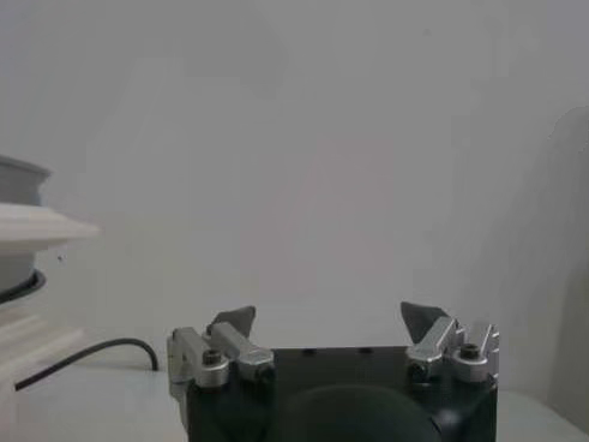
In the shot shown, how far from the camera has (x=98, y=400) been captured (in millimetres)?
420

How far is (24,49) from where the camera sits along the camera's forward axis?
514 mm

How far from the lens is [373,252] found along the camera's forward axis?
539 millimetres

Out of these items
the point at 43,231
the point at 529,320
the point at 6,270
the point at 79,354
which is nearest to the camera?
the point at 43,231

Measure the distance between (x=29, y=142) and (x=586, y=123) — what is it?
2.533 feet

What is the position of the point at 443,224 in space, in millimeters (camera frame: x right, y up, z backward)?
(211, -4, -546)

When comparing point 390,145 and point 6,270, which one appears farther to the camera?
point 390,145

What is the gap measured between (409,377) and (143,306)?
44.3cm

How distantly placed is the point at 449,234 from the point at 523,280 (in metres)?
0.132

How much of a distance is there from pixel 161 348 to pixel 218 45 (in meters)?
0.403

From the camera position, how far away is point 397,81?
548 millimetres

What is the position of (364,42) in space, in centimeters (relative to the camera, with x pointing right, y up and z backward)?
(9.8, 24.7, -54.6)

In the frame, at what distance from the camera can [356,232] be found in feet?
1.765

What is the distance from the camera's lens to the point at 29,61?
0.514 metres

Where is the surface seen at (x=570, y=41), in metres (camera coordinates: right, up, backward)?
(0.416, 0.270, -0.568)

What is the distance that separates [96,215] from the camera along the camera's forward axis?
0.515 m

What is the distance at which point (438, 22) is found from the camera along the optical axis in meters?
0.555

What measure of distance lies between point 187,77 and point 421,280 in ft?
1.367

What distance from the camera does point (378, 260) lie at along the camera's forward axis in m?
0.539

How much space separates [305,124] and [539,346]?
18.30 inches

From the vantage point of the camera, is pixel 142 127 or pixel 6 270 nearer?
pixel 6 270

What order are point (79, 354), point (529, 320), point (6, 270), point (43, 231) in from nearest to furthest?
point (43, 231)
point (6, 270)
point (79, 354)
point (529, 320)

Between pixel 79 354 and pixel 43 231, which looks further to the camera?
pixel 79 354
